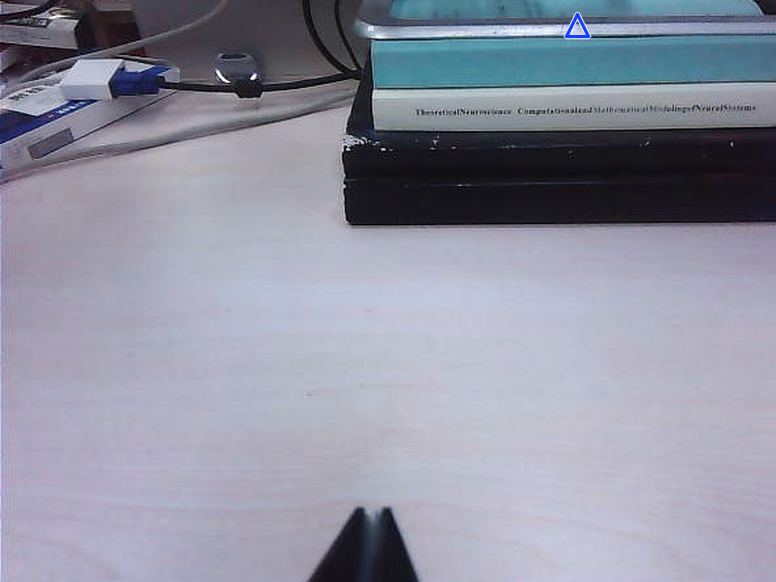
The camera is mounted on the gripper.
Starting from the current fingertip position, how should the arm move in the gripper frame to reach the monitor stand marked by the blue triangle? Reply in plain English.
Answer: For the jaws to reach the monitor stand marked by the blue triangle, they need to travel 0.092 m right, 0.026 m up and 0.326 m forward.
